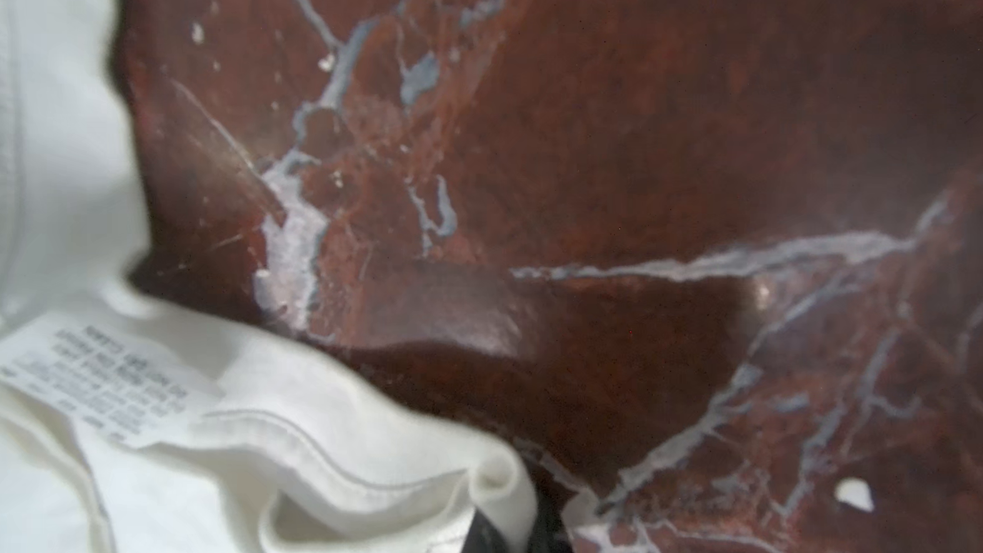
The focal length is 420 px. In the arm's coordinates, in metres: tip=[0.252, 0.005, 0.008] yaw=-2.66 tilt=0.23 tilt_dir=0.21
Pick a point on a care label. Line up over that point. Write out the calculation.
Care label: pixel (96, 373)
Spot straight below the gripper: (509, 503)
Error right in the picture ≈ -0.069 m
Error up in the picture ≈ 0.039 m
Picture right, in the arm's axes = (cos(yaw), sin(yaw)) = (cos(-2.66), sin(-2.66)) = (-0.886, -0.463)
Picture up, in the arm's axes = (-sin(yaw), cos(yaw)) = (0.463, -0.886)
Move = error right × picture right + error up × picture up = -0.069 × (-0.886, -0.463) + 0.039 × (0.463, -0.886) = (0.079, -0.003) m
Target = tip + move = (0.252, 0.005) + (0.079, -0.003) = (0.331, 0.002) m
Length of the move = √(0.079² + (-0.003)²) = 0.079 m
Lined up before the move (within 0.02 m)? 0.079 ≥ 0.02, so no
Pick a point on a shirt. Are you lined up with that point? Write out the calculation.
Shirt: pixel (187, 511)
Spot straight below the gripper: (509, 503)
Error right in the picture ≈ -0.077 m
Error up in the picture ≈ -0.006 m
Picture right, in the arm's axes = (cos(yaw), sin(yaw)) = (cos(-2.66), sin(-2.66)) = (-0.886, -0.463)
Picture up, in the arm's axes = (-sin(yaw), cos(yaw)) = (0.463, -0.886)
Move = error right × picture right + error up × picture up = -0.077 × (-0.886, -0.463) + (-0.006) × (0.463, -0.886) = (0.065, 0.041) m
Target = tip + move = (0.252, 0.005) + (0.065, 0.041) = (0.317, 0.046) m
Length of the move = √(0.065² + 0.041²) = 0.077 m
Lined up (within 0.02 m)? 0.077 ≥ 0.02, so no
